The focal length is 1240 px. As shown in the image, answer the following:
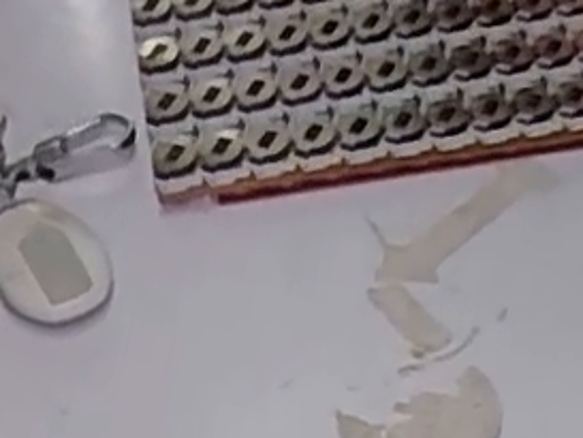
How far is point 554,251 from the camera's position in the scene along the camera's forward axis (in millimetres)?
457

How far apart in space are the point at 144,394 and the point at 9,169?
0.124 meters

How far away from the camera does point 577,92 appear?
1.620ft

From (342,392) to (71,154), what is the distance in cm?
15.6

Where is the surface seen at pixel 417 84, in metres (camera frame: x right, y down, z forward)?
(0.051, -0.055, 0.503)

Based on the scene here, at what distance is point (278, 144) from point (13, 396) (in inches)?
5.52

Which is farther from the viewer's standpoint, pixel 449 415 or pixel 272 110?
pixel 272 110

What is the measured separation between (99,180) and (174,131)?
36 mm

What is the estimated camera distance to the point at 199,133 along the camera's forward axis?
0.499 m

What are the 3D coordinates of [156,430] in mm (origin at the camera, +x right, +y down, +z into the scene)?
(-44, 70, 413)

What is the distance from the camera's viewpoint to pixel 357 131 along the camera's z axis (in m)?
0.491

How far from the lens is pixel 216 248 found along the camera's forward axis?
1.538 feet

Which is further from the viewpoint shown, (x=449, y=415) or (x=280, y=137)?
(x=280, y=137)

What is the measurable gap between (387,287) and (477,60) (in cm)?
11.6

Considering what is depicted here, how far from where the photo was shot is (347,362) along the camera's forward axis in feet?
1.390

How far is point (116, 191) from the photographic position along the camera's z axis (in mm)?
490

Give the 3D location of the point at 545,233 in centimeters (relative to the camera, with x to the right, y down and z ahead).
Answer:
(9.7, 0.6, 46.5)

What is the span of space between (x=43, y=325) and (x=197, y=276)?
0.056 meters

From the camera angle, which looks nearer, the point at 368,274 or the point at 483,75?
the point at 368,274

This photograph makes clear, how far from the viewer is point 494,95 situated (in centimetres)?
49.5

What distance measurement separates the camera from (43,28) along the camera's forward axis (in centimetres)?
59.4
